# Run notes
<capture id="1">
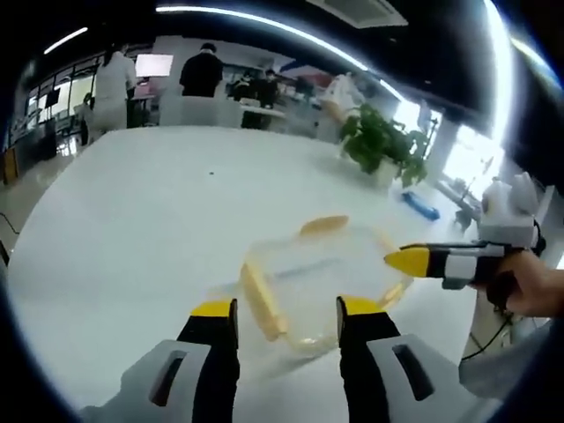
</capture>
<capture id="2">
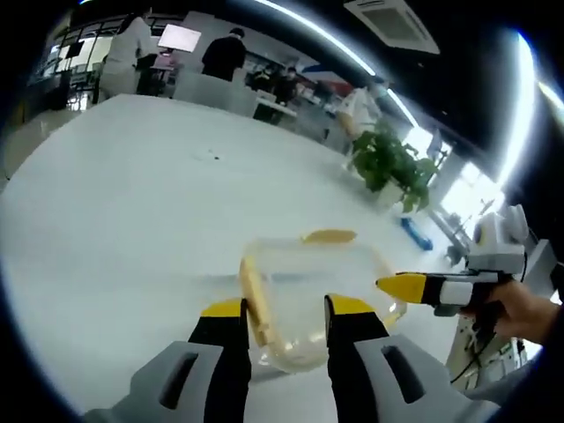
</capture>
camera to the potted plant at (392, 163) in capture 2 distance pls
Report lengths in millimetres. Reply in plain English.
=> The potted plant at (392, 163) in capture 2 sits about 530 mm away.
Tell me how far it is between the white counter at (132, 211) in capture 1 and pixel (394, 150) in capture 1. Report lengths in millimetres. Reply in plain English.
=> My estimate is 733 mm.
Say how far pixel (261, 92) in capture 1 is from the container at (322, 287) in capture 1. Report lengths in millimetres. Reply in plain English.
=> About 3587 mm, straight-line.
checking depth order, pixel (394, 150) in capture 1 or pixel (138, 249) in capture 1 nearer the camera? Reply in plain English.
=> Pixel (138, 249) in capture 1 is the nearer one.
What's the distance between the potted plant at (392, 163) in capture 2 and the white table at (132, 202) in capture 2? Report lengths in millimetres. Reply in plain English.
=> Close to 664 mm.
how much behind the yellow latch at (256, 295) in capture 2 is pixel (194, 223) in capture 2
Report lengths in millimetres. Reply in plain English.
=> It's 108 mm deeper.
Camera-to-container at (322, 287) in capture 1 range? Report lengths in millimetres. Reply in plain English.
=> Maybe 220 mm.
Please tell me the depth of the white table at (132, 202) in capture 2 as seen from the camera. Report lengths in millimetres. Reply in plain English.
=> 179 mm from the camera.
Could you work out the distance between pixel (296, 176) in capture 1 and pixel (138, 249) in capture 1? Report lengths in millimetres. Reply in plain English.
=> roughly 416 mm
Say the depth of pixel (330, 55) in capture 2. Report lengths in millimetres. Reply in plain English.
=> Approximately 2938 mm.
